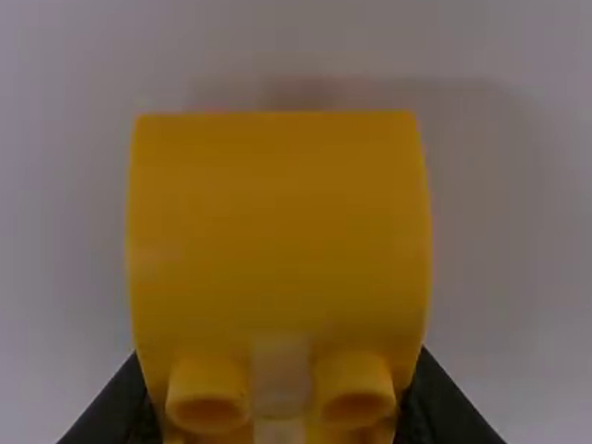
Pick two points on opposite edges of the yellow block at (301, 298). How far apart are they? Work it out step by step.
Actual size ≈ 3.4 cm
Edge pixels: (131, 301), (429, 297)
Size in the image = √((429 − 131)² + (301 − 297)²) = 298 px
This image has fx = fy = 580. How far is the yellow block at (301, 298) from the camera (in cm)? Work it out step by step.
Distance from the camera = focal length × actual size ÷ size in the image = 580 × 3.4 ÷ 298 = 6.6 cm
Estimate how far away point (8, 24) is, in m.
0.075
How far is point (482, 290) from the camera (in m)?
0.094
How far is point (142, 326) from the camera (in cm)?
6.3
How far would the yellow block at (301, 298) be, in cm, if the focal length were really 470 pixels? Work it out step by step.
Distance from the camera = focal length × actual size ÷ size in the image = 470 × 3.4 ÷ 298 = 5.4 cm
